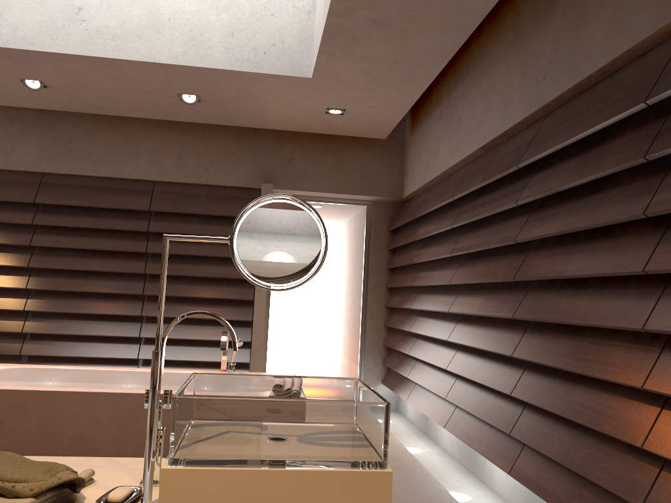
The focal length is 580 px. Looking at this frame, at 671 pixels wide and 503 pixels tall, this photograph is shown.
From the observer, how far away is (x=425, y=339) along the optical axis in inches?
180

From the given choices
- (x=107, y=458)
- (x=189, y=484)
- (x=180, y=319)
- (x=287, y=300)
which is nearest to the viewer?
(x=189, y=484)

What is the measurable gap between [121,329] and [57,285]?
2.22ft

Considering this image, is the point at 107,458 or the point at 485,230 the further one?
the point at 485,230

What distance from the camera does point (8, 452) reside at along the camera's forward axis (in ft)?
4.04

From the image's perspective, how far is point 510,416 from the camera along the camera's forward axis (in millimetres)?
2908

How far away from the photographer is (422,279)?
15.0 feet

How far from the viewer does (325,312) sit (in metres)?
5.73

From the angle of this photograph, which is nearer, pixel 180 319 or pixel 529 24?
pixel 180 319

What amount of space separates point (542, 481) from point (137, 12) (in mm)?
3658

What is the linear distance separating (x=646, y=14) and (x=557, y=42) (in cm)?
66

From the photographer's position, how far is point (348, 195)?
561 cm

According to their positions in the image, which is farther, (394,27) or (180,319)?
(394,27)

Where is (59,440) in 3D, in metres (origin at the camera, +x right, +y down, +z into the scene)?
(-1.30, 0.89, 2.75)

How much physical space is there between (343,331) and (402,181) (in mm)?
1581

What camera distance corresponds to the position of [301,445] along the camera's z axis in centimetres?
108

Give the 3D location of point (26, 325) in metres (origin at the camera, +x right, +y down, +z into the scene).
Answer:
(-2.68, 0.65, 5.05)

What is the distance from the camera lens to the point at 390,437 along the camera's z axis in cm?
432

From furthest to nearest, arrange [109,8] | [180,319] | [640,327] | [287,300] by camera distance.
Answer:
[287,300] → [109,8] → [640,327] → [180,319]

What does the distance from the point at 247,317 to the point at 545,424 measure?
3.20 meters

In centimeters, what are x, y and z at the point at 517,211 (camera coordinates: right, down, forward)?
(98, -21, 313)

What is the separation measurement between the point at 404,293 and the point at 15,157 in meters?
3.69

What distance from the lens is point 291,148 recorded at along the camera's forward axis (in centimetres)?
552
